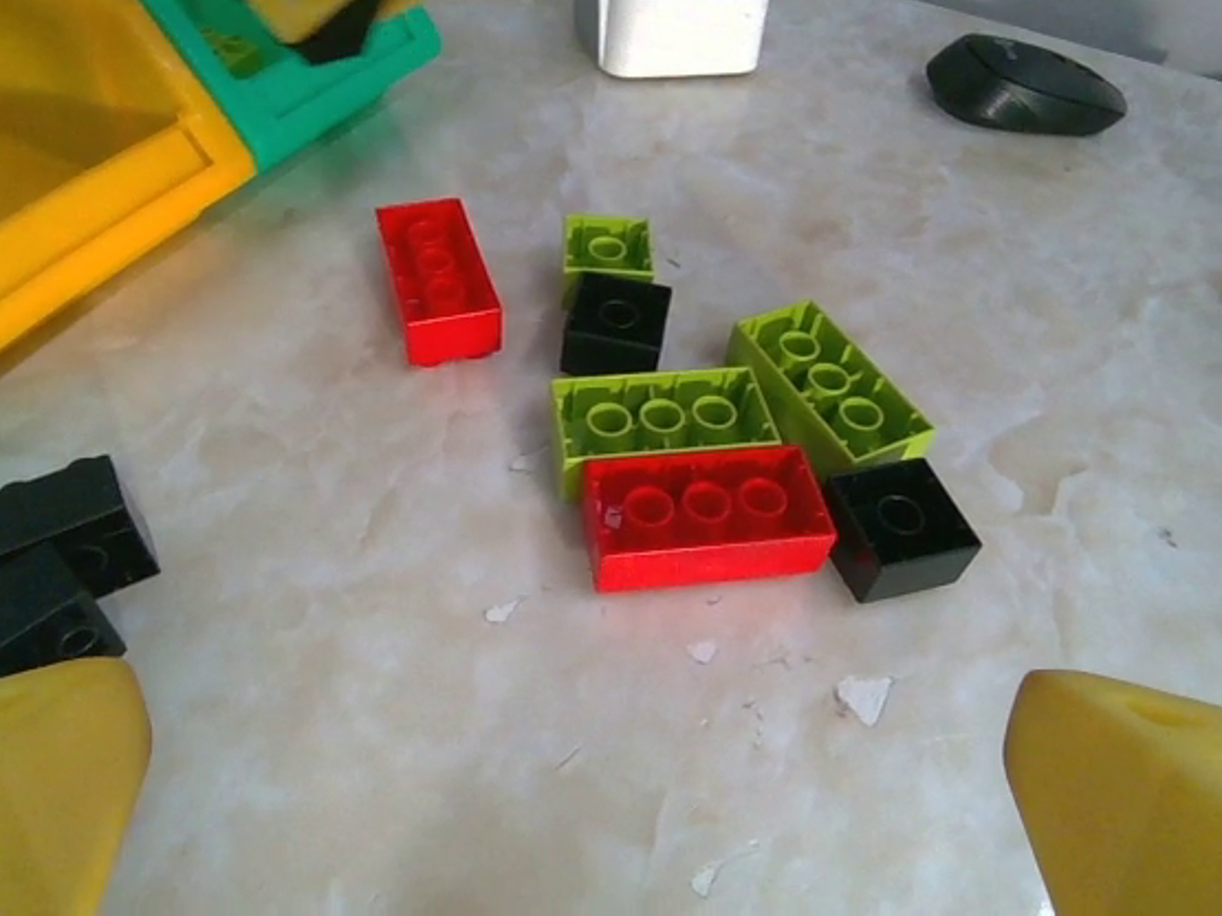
Not the pixel distance, the real one: how far is the computer mouse at x=1024, y=80 from the white square clock at x=672, y=7?
(A) 24.5 centimetres
(B) 17.3 centimetres
(C) 12.2 centimetres
B
Longest side of the computer mouse — how long?
(A) 9.6 centimetres
(B) 1.8 centimetres
(C) 5.5 centimetres
(D) 3.2 centimetres
A
